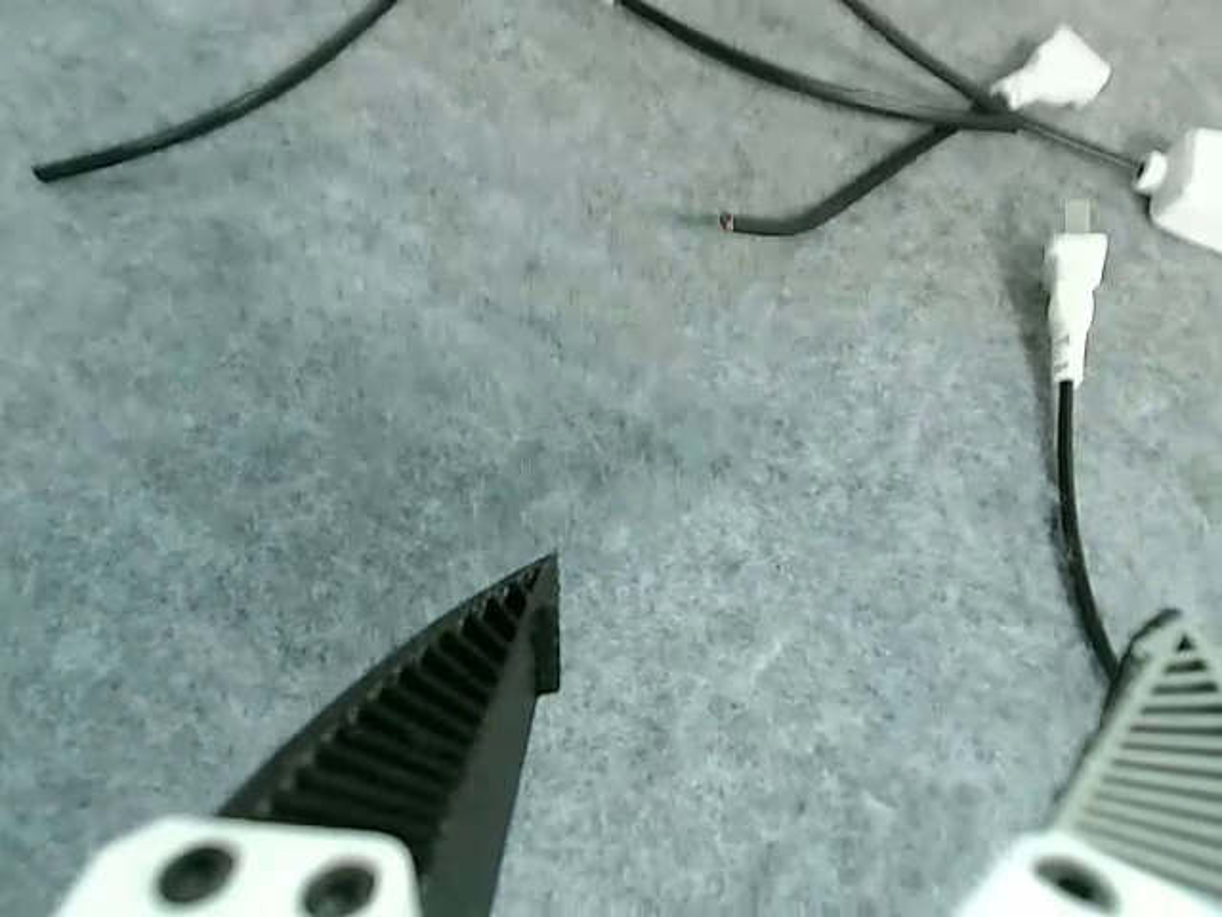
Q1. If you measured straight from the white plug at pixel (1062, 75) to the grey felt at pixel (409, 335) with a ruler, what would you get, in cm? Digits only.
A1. 22

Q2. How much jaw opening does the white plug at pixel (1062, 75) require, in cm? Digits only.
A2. 3

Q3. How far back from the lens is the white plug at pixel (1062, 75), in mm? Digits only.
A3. 266

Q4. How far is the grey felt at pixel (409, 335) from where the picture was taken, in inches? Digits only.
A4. 8

